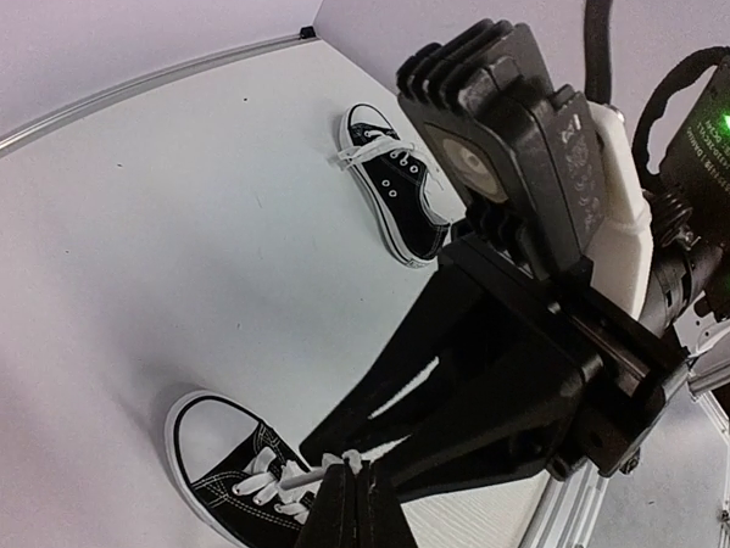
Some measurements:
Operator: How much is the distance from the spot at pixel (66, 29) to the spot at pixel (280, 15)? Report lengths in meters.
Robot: 0.398 m
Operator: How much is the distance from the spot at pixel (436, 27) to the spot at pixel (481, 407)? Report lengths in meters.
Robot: 0.673 m
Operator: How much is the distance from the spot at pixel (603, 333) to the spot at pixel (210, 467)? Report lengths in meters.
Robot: 0.266 m
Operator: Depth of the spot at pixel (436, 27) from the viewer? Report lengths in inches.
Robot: 23.7 in
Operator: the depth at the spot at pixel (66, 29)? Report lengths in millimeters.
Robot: 328 mm
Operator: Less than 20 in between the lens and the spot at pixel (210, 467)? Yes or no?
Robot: Yes
